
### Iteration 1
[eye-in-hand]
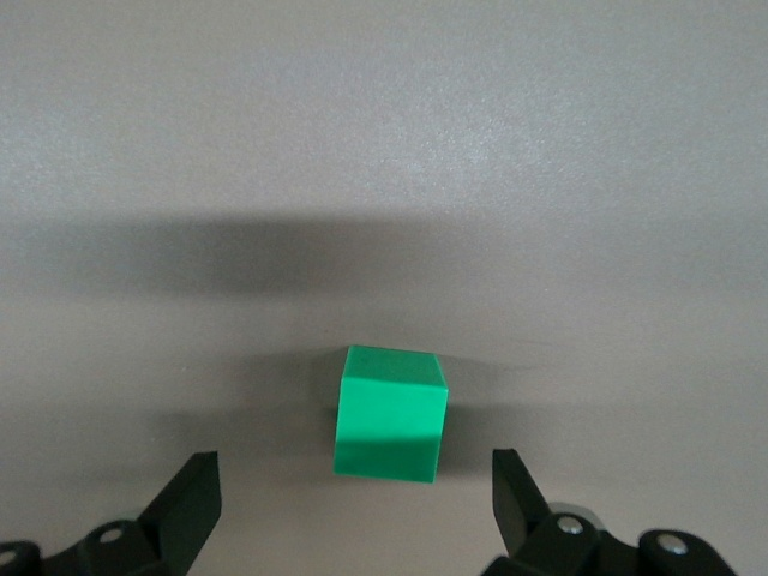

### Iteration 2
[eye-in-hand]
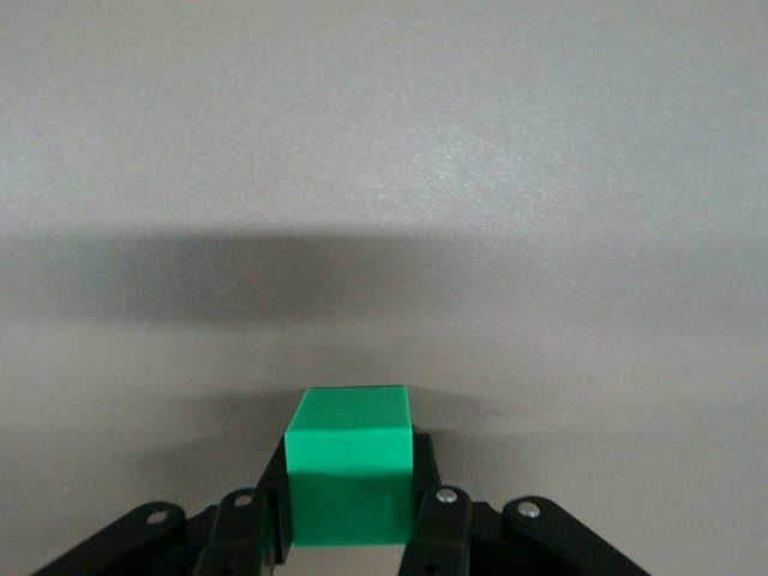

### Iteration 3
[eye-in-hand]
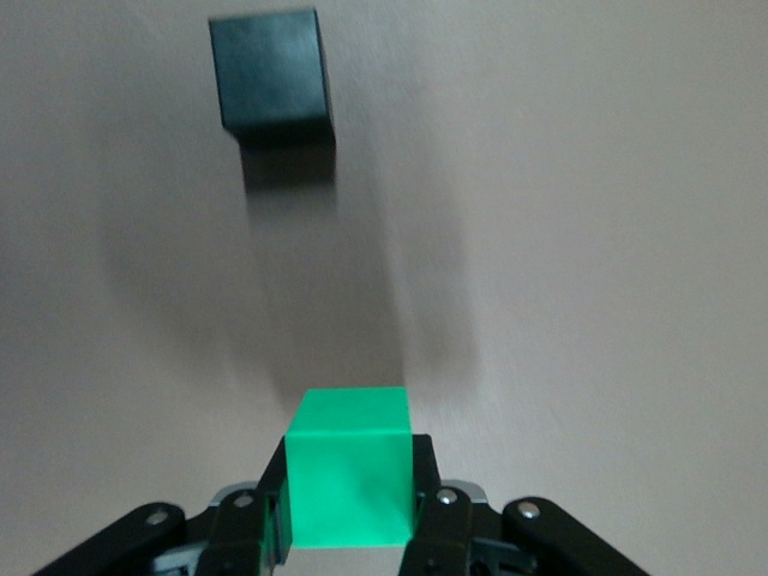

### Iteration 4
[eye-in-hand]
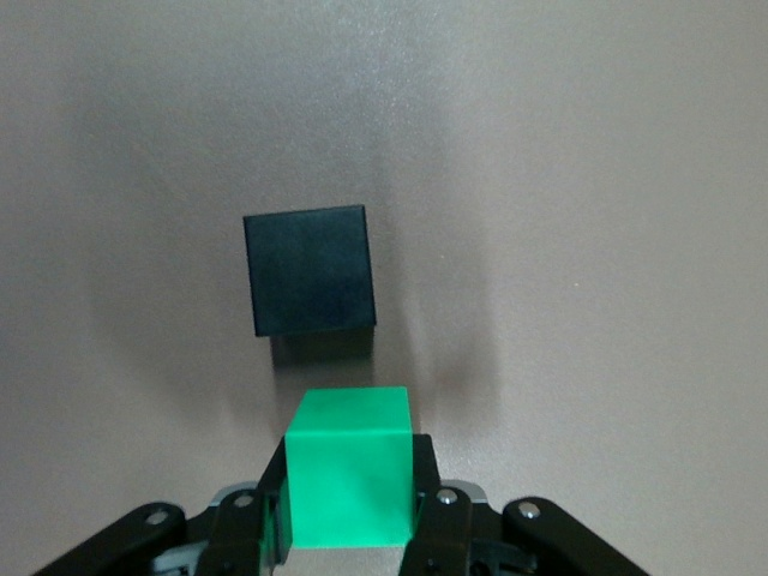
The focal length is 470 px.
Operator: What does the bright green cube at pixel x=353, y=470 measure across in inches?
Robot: Approximately 1.3in.
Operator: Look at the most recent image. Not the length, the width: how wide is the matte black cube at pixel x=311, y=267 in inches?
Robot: The matte black cube at pixel x=311, y=267: about 1.3in.
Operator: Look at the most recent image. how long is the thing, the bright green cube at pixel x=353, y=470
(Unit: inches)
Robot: Around 1.8in long.
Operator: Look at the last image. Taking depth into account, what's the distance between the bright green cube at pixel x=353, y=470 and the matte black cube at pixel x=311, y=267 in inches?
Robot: About 2.2in apart.
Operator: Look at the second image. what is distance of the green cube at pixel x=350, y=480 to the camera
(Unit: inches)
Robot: Close to 4.8in.
